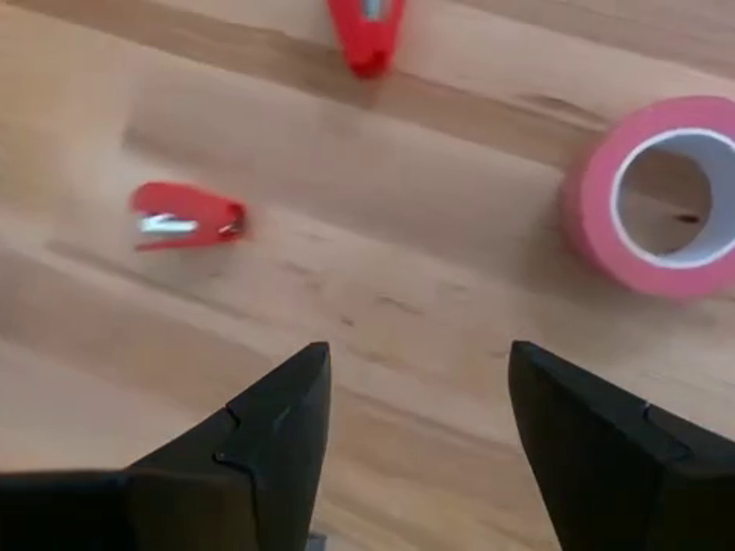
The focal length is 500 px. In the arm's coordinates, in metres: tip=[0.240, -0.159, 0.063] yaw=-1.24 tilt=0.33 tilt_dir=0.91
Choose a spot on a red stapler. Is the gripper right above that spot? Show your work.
Red stapler: at (187, 218)
Where the gripper would land: (444, 310)
Offset right in the image ≈ -0.094 m
Offset up in the image ≈ 0.033 m
Image right, in the arm's axes = (cos(yaw), sin(yaw)) = (cos(-1.24), sin(-1.24)) = (0.325, -0.946)
Image up, in the arm's axes = (-sin(yaw), cos(yaw)) = (0.946, 0.325)
Move = offset right × image right + offset up × image up = -0.094 × (0.325, -0.946) + 0.033 × (0.946, 0.325) = (0.001, 0.100) m
Target = tip + move = (0.240, -0.159) + (0.001, 0.100) = (0.241, -0.059) m
Length of the move = √(0.001² + 0.100²) = 0.100 m
Lined up (within 0.02 m)? 0.100 ≥ 0.02, so no
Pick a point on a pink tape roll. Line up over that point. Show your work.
Pink tape roll: at (680, 192)
Where the gripper would land: (444, 310)
Offset right in the image ≈ 0.079 m
Offset up in the image ≈ 0.042 m
Image right, in the arm's axes = (cos(yaw), sin(yaw)) = (cos(-1.24), sin(-1.24)) = (0.325, -0.946)
Image up, in the arm's axes = (-sin(yaw), cos(yaw)) = (0.946, 0.325)
Move = offset right × image right + offset up × image up = 0.079 × (0.325, -0.946) + 0.042 × (0.946, 0.325) = (0.065, -0.061) m
Target = tip + move = (0.240, -0.159) + (0.065, -0.061) = (0.305, -0.220) m
Length of the move = √(0.065² + (-0.061)²) = 0.089 m
Lined up before moving (within 0.02 m)? 0.089 ≥ 0.02, so no
